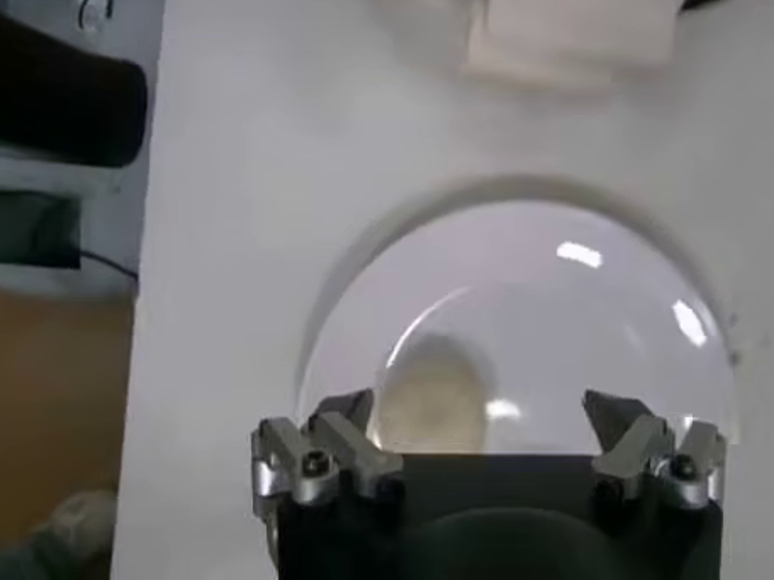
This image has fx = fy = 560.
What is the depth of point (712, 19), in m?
0.39
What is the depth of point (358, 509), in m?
0.14
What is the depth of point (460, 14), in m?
0.37
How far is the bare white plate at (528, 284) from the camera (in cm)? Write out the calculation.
Physical span ≈ 26.3 cm
Edge pixels: (323, 326), (715, 326)
Span in pixels = 715 - 323 = 392 px
Depth = focal length · physical span / span in pixels = 560 · 26.3 / 392 = 37.6 cm
